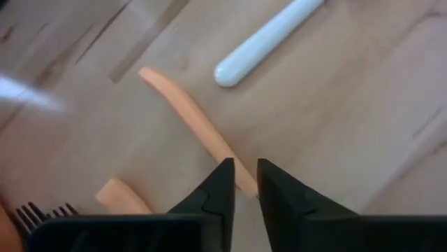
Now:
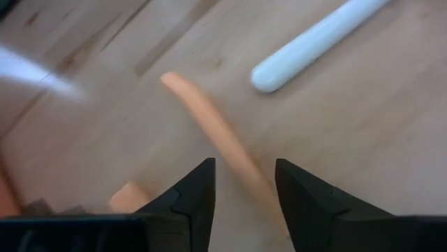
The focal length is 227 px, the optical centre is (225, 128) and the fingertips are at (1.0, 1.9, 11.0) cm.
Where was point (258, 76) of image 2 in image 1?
[220, 73]
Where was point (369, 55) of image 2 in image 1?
[311, 48]
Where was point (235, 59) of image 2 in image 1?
[200, 60]
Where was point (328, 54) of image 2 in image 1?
[277, 49]
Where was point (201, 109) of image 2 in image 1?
[180, 102]
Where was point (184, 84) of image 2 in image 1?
[162, 78]
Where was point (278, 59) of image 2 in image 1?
[235, 57]
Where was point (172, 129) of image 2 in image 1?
[151, 125]
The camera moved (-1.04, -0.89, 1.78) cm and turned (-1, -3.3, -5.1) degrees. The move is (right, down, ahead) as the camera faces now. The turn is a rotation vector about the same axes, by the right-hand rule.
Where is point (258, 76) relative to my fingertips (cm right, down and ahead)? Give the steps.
Match in image 1: (220, 73)
Lens distortion: small
With the camera's turn undone = (220, 73) rotated by (1, 3.3, 5.1) degrees = (238, 69)
Disparity in x = 238 - 258 = -20 px
Pixels from centre = 238 - 225 = 13 px
Depth = (focal length * move right - pixels from centre * move ahead) / disparity = (227 * (-1.04) - 13 * 1.78) / (-20) = (-236.08 - 23.14) / (-20) = -259.22 / (-20) = 13.0 cm
Right of the camera = (x - centre x) * depth / focal length = (258 - 225) * 13.0 / 227 = 1.9 cm
Down from the camera = (y - centre y) * depth / focal length = (76 - 128) * 13.0 / 227 = -3.0 cm
From the fingertips = (right, down, depth) - fingertips = (1.9, -3.0, 13.0) - (1.0, 1.9, 11.0) = (0.9, -4.9, 2.0) cm
Is that point where the fingertips would close? no
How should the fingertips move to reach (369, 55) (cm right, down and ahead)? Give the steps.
Match in image 1: (311, 48)
Lens distortion: small
With the camera's turn undone = (311, 48) rotated by (1, 3.3, 5.1) degrees = (334, 50)
Disparity in x = 334 - 369 = -35 px
Pixels from centre = 334 - 225 = 109 px
Depth = (focal length * move right - pixels from centre * move ahead) / disparity = (227 * (-1.04) - 109 * 1.78) / (-35) = (-236.08 - 194.02) / (-35) = -430.1 / (-35) = 12.3 cm
Right of the camera = (x - centre x) * depth / focal length = (369 - 225) * 12.3 / 227 = 7.8 cm
Down from the camera = (y - centre y) * depth / focal length = (55 - 128) * 12.3 / 227 = -4.0 cm
From the fingertips = (right, down, depth) - fingertips = (7.8, -4.0, 12.3) - (1.0, 1.9, 11.0) = (6.8, -5.9, 1.3) cm
Is that point where the fingertips would close? no
